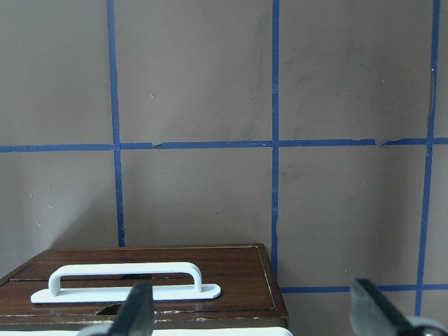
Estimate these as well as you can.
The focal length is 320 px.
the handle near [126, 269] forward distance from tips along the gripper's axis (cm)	19.1
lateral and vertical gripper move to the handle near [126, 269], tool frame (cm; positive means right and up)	-12.2, -7.1
